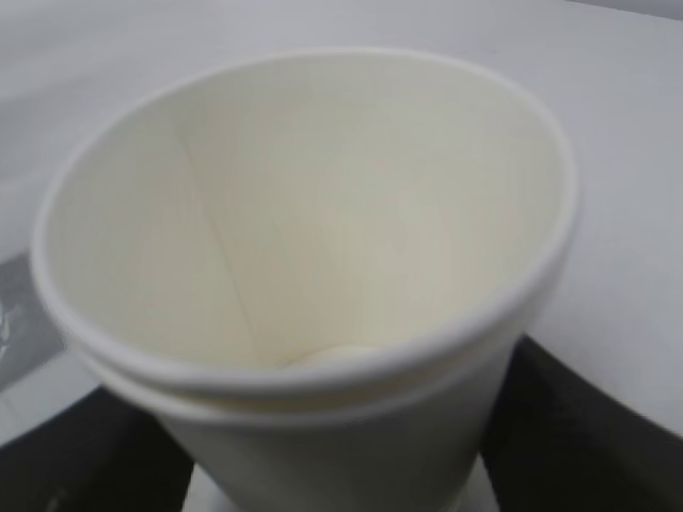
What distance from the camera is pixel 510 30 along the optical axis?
0.337m

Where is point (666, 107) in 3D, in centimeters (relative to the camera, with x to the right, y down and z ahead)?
(14.8, -6.0, 24.3)

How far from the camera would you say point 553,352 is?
0.146 m

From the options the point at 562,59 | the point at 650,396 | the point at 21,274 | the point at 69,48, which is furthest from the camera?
the point at 69,48

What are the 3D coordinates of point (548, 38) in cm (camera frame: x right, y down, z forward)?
(12.4, -12.0, 32.0)

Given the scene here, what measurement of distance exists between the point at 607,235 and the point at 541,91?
0.115 metres

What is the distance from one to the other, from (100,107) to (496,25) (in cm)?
25.4

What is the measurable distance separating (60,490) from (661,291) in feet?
0.531

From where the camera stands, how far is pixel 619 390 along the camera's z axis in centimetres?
13.5

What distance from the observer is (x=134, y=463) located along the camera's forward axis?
78mm

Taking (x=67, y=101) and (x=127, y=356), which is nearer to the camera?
(x=127, y=356)

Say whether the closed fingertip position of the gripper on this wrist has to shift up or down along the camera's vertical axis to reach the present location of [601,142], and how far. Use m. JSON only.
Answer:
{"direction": "up", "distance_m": 0.066}

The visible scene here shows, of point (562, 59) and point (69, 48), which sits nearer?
point (562, 59)

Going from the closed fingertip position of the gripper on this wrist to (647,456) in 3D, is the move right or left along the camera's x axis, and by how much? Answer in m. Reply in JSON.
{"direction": "right", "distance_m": 0.039}

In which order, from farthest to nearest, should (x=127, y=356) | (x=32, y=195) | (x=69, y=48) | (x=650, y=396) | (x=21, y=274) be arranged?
(x=69, y=48), (x=32, y=195), (x=21, y=274), (x=650, y=396), (x=127, y=356)

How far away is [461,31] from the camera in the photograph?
0.344 metres

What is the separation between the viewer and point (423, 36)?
345 mm

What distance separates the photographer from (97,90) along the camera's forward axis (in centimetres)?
32.7

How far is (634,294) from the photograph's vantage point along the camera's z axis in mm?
159

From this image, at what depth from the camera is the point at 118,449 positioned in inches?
2.84

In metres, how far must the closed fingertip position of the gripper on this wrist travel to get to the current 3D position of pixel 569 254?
0.095

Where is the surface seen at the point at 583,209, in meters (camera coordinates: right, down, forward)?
(0.087, -0.010, 0.192)

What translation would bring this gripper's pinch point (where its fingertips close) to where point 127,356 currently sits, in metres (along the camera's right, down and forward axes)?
(-0.022, -0.013, -0.065)

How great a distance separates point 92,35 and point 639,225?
413 millimetres

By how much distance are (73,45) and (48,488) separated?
422 millimetres

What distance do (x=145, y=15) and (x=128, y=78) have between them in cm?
14.2

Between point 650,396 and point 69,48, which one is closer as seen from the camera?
point 650,396
